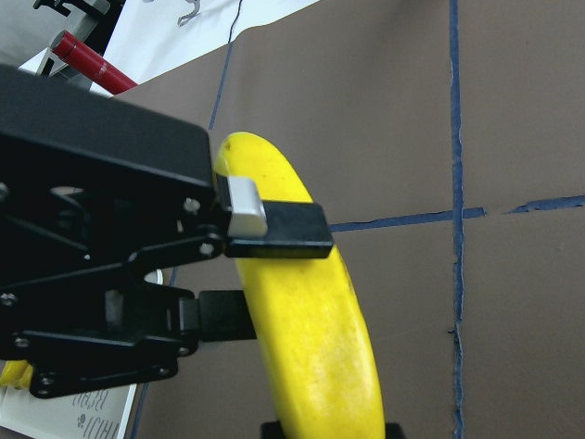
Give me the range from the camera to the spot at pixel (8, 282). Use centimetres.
13.7
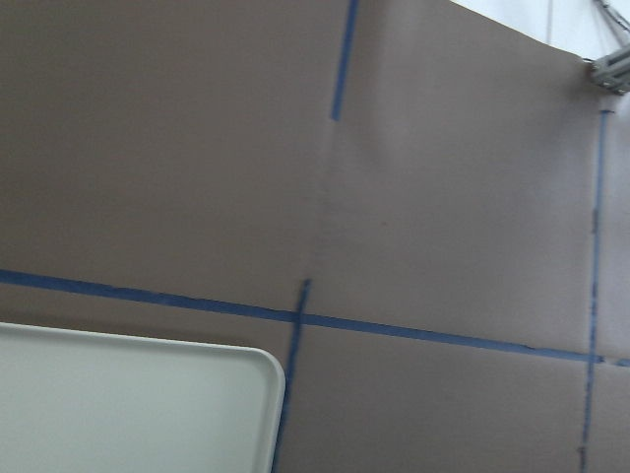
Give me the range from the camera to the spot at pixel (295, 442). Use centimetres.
45.5
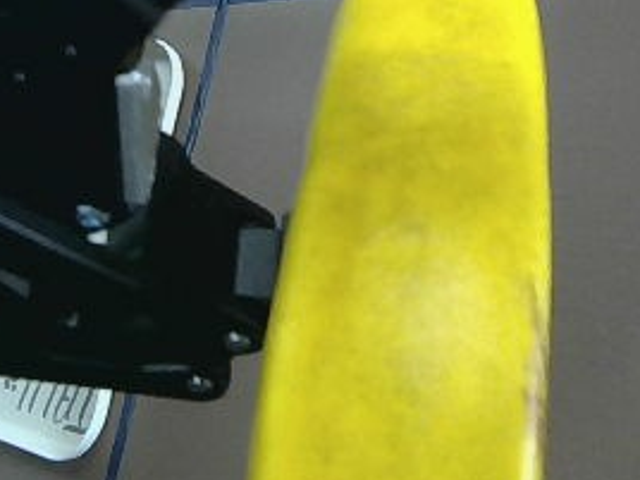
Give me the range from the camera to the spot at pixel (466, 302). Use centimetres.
14.2
